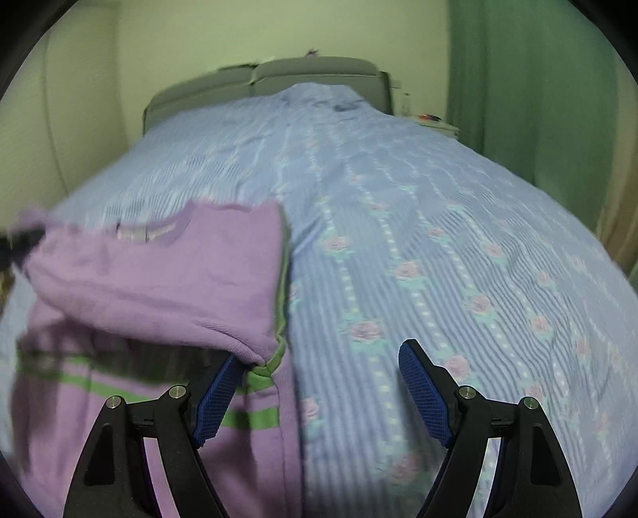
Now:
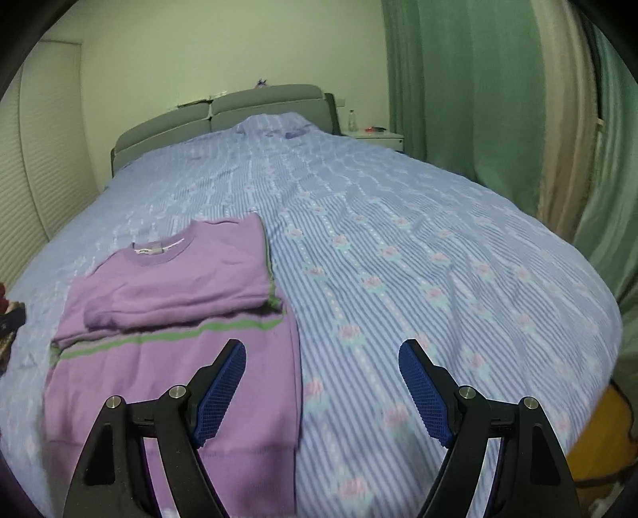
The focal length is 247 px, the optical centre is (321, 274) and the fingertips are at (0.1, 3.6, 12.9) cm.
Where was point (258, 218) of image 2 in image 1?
[279, 208]
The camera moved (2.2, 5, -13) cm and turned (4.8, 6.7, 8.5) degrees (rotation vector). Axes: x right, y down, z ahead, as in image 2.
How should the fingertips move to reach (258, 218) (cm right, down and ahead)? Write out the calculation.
Same point in image 1: (279, 208)
Lens distortion: too large to triangulate
Estimated depth ≈ 34.9 cm
Right of the camera ≈ -9.2 cm
Down from the camera ≈ -8.3 cm
Offset = (right, down, depth) − fingertips = (-9.2, -8.3, 34.9) − (0.1, 3.6, 12.9) = (-9.3, -11.9, 22.0) cm
Would the fingertips close on that exact spot? no
